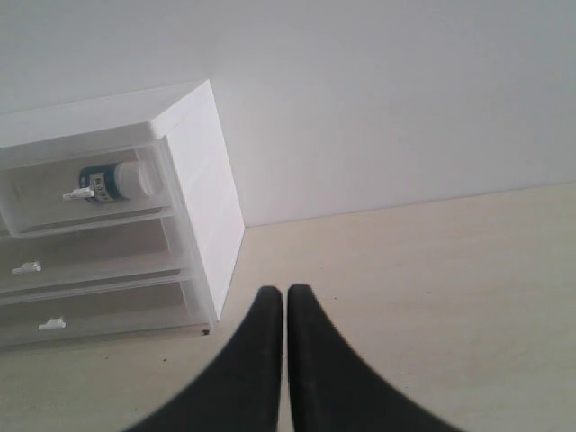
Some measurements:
**How far is the bottle from where the picture was taken? [millimeters]**
I'd say 423 mm.

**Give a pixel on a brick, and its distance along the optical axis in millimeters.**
I can't answer that: there isn't a brick in the photo.

**Where in the image do you see the cabinet, and how far from the camera (in millimeters)?**
x=193, y=179, 473 mm

